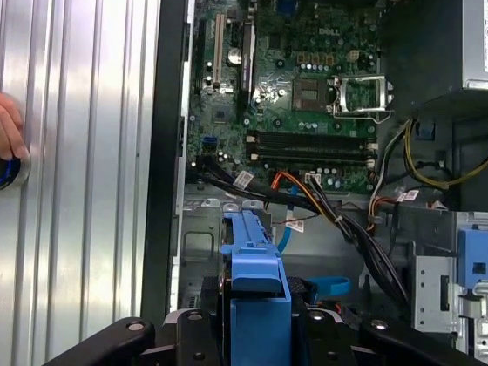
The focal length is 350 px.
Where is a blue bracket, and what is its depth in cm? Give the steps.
Pixel: (259, 318)
Edges: (231, 289), (287, 287)
Apparent size = √((287 − 231)² + (289 − 287)²) = 56 px
Physical size ≈ 2.0 cm
Depth = focal length × physical size ÷ apparent size = 350 × 2.0 ÷ 56 = 12.5 cm
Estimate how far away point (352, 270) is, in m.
0.424
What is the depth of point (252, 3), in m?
0.373
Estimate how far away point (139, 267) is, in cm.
42.6
